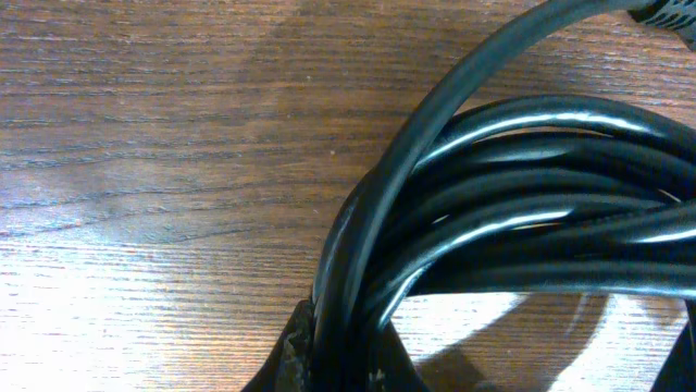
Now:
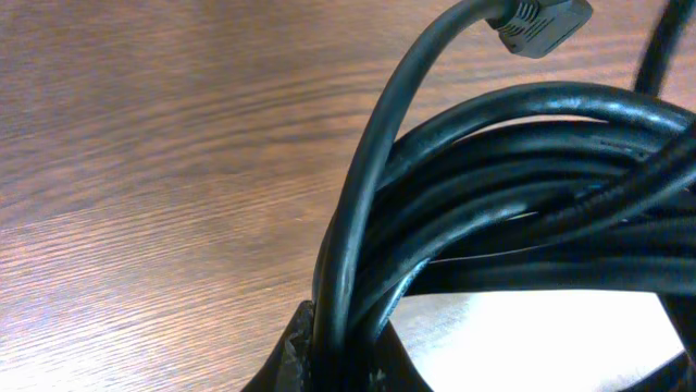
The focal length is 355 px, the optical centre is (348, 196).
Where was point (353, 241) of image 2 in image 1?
moved
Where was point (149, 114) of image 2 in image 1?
[334, 107]
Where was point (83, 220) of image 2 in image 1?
[165, 261]
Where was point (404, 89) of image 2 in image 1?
moved
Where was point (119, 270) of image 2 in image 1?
[200, 352]
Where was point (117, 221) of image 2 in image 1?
[221, 278]
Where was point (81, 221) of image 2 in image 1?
[161, 261]
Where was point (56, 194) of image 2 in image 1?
[132, 205]
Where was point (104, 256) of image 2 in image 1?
[184, 325]
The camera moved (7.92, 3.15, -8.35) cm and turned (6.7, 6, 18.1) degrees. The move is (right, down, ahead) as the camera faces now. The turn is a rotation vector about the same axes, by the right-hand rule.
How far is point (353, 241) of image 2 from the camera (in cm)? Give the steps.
Match in image 1: it moved, so can't triangulate
Estimated depth: about 7.0 cm
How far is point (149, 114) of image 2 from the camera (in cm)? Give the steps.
Match in image 1: (334, 107)
Lens distortion: small
Corrected for the turn = (334, 107) rotated by (-6.7, -6, -18.1) degrees = (277, 163)
Disparity in x = 277 - 149 = 128 px
Pixels from centre = 277 - 348 = -71 px
Depth = (focal length * move right - pixels from centre * move ahead) / disparity = (355 * 7.92 - (-71) * (-8.35)) / 128 = (2811.6 - 592.85) / 128 = 2218.75 / 128 = 17.3 cm
